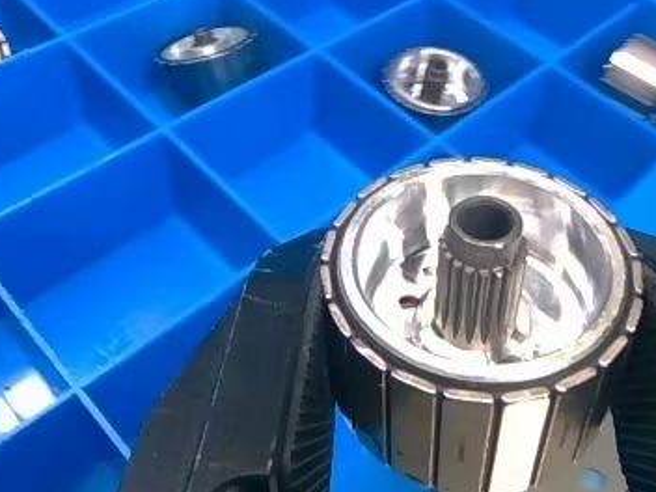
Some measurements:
Guess how far the metal roller at (474,319) is from the lens. Answer in inches. Number only.
3.0

Please report the distance between the lens and pixel (314,280). Answer in inches. Number only.
3.2

Depth check: which is nearer the camera, pixel (90,224) or pixel (369,291)?
pixel (369,291)

How far away does pixel (634,196) sit from the point where this was shot in inches? Number only.
7.4

Tell me how far into the scene pixel (71,399) sits, measured from the camera. Answer in inches. Number only.
6.5

need distance the metal roller at (474,319) to pixel (90,224)
Answer in inches. Number only.
6.4

Could you estimate how far pixel (211,410) is from the camera in inches? Number only.
2.6

